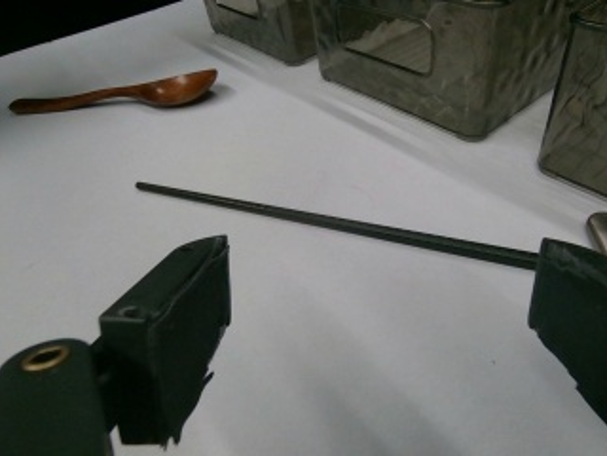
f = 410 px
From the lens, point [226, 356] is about 171 millimetres away.
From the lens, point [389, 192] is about 219 millimetres away.
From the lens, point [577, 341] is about 76 millimetres away.
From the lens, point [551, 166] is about 202 millimetres away.
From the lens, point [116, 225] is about 243 millimetres away.
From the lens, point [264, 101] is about 315 millimetres away.
